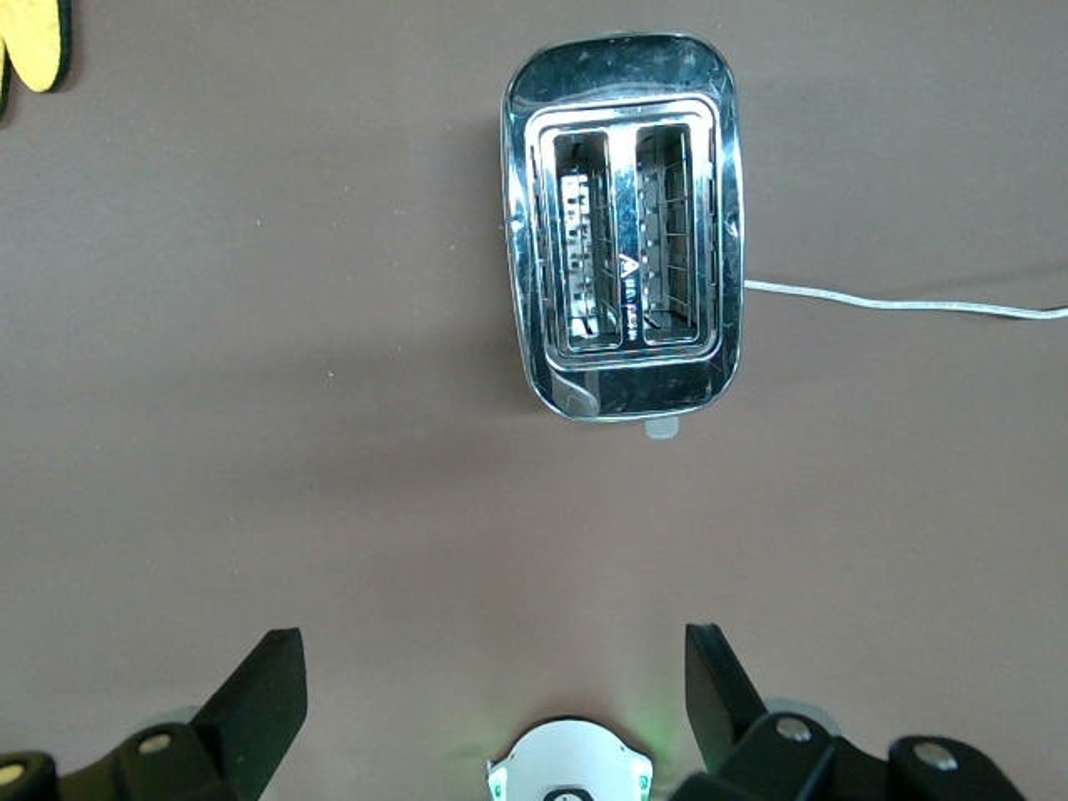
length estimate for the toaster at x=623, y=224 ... 245 millimetres
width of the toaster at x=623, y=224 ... 153 millimetres
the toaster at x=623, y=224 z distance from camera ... 424 millimetres
